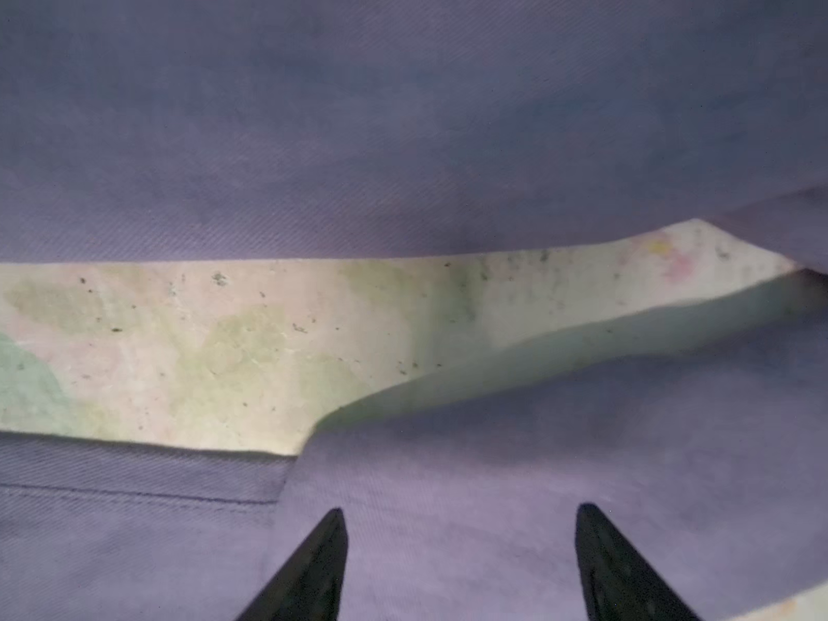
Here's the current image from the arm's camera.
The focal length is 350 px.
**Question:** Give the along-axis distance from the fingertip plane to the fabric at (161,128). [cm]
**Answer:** The fabric at (161,128) lies ahead of the gripper tips, along the gripper axis, by 6.9 cm.

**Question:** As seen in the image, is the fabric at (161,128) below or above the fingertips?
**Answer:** The fabric at (161,128) appears above the fingertips in the image.

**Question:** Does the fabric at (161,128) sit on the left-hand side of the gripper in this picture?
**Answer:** Yes

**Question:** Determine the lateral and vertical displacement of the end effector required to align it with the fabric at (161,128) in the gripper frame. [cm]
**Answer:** The alignment correction needed for the fabric at (161,128) in the gripper frame is 9.6 cm left and 8.9 cm up.

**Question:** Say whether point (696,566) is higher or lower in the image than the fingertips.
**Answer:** In the image, point (696,566) appears lower than the fingertips.

